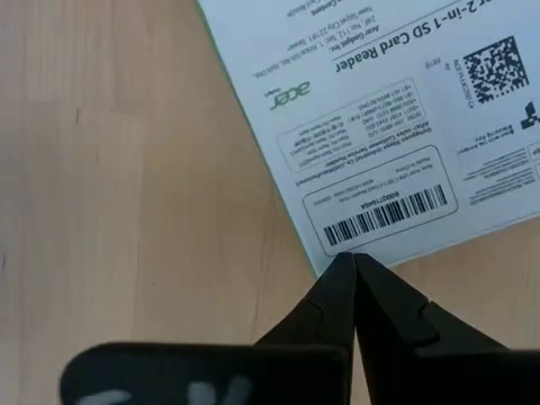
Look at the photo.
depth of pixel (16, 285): 15 centimeters
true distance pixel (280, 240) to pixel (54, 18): 11 centimeters
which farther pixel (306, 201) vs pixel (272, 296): Pixel (272, 296)
